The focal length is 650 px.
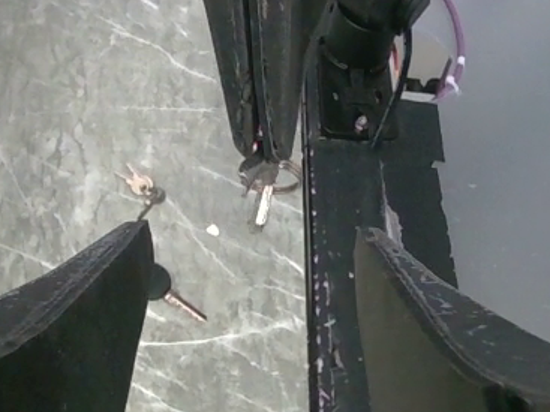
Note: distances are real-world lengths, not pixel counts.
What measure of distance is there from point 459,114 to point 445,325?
54.8 centimetres

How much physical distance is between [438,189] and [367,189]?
0.208ft

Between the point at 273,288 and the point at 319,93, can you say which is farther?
the point at 319,93

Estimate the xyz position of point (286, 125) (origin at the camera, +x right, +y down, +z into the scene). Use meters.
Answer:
(0.003, -0.020, 0.156)

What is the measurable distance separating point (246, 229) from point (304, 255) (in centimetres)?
5.0

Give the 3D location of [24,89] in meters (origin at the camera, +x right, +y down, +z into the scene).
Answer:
(-0.214, -0.100, 0.547)

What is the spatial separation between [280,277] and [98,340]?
395mm

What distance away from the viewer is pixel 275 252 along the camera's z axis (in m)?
0.510

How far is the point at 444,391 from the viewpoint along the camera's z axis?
71 millimetres

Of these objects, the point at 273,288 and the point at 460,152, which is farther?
the point at 460,152

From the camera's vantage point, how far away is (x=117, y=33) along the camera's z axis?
23.35 inches

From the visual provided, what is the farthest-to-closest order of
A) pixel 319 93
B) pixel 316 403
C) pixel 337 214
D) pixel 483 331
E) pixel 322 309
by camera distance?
pixel 319 93 > pixel 337 214 > pixel 322 309 > pixel 316 403 > pixel 483 331

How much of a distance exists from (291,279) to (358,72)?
8.22 inches

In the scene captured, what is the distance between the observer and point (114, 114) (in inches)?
21.62

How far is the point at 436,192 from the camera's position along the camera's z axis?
55.7cm

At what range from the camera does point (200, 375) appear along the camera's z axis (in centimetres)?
45.5

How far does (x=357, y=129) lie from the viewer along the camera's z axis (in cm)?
56.8

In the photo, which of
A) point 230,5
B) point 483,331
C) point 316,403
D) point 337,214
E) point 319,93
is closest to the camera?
point 483,331

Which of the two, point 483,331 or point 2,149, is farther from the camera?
point 2,149

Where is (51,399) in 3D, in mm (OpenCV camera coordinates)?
(-30, 25, 87)

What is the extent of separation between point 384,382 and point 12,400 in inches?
2.27

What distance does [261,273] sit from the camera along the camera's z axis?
50.0 cm

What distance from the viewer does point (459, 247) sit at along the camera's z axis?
53.5 centimetres
